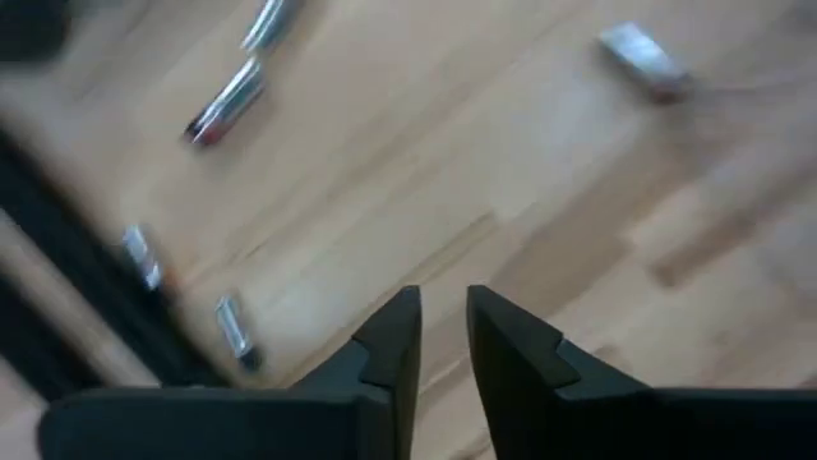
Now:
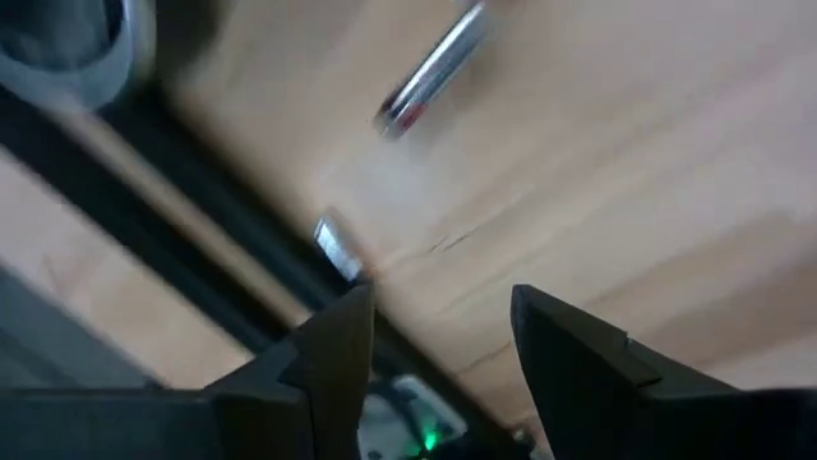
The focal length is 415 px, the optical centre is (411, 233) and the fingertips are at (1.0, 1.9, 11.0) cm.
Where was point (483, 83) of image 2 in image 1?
[265, 116]
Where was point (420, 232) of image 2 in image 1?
[219, 243]
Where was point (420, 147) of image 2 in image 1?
[219, 163]
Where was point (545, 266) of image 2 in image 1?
[324, 276]
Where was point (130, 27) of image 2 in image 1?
out of view
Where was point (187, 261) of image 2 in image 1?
out of view
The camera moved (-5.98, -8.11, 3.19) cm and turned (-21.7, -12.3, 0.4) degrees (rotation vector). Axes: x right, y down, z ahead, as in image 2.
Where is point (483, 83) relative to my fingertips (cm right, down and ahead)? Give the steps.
Match in image 1: (265, 116)
Lens distortion: small
With the camera's turn undone = (265, 116) rotated by (21.7, 12.3, -0.4) degrees = (340, -70)
Shift in y = -70 − 83 = -153 px
Pixels from centre = -70 − 233 = -303 px
Depth = (focal length × move down − pixels from centre × move ahead) ÷ shift = (415 × (-8.11) − (-303) × 3.19) ÷ (-153) = (-3365.65 − (-966.57)) ÷ (-153) = -2399.08 ÷ (-153) = 15.7 cm
Right of the camera = (x − centre x) × depth ÷ focal length = (483 − 411) × 15.7 ÷ 415 = 2.7 cm
Down from the camera = (y − centre y) × depth ÷ focal length = (83 − 233) × 15.7 ÷ 415 = -5.7 cm
Offset = (right, down, depth) − fingertips = (2.7, -5.7, 15.7) − (1.0, 1.9, 11.0) = (1.7, -7.6, 4.7) cm
Would the fingertips close on that exact spot? no
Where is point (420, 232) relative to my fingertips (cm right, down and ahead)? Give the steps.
Match in image 1: (219, 243)
Lens distortion: small
With the camera's turn undone = (219, 243) rotated by (21.7, 12.3, -0.4) degrees = (311, 85)
Shift in y = 85 − 232 = -147 px
Pixels from centre = 85 − 233 = -148 px
Depth = (focal length × move down − pixels from centre × move ahead) ÷ shift = (415 × (-8.11) − (-148) × 3.19) ÷ (-147) = (-3365.65 − (-472.12)) ÷ (-147) = -2893.53 ÷ (-147) = 19.7 cm
Right of the camera = (x − centre x) × depth ÷ focal length = (420 − 411) × 19.7 ÷ 415 = 0.4 cm
Down from the camera = (y − centre y) × depth ÷ focal length = (232 − 233) × 19.7 ÷ 415 = 0.0 cm
Offset = (right, down, depth) − fingertips = (0.4, 0.0, 19.7) − (1.0, 1.9, 11.0) = (-0.6, -1.9, 8.7) cm
Would the fingertips close on that exact spot? no
